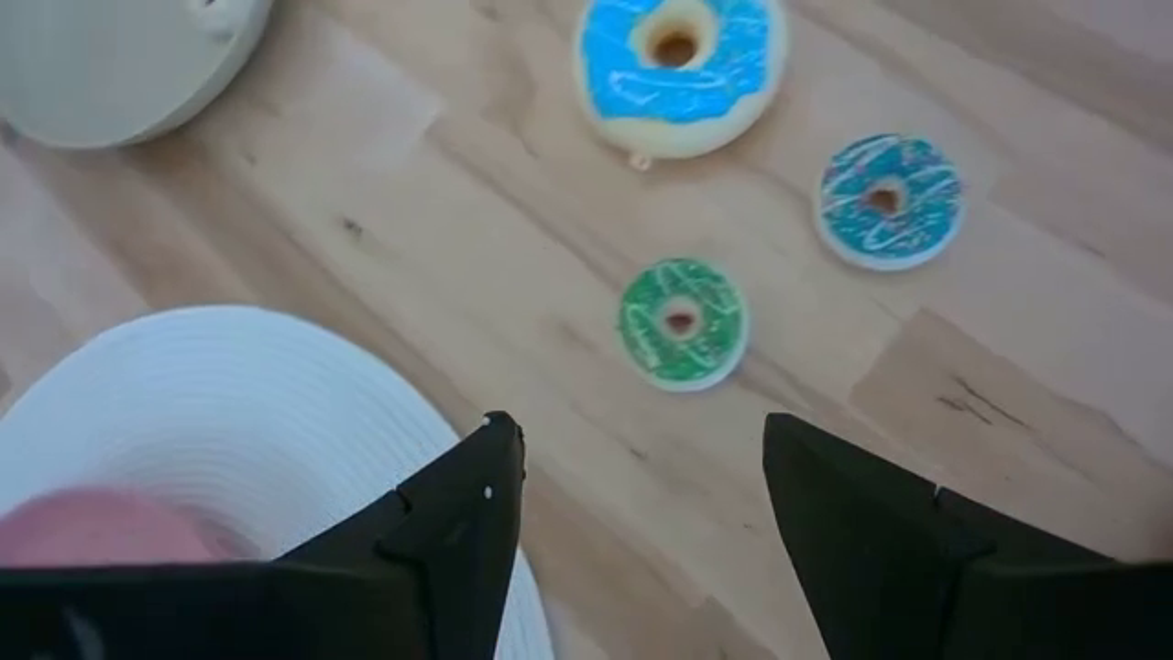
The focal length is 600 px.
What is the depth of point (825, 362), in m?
0.219
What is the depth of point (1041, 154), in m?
0.209
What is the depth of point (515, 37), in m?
0.271
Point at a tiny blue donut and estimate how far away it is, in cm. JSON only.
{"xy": [889, 200], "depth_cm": 20.7}
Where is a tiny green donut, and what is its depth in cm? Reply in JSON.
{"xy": [682, 310], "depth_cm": 22.1}
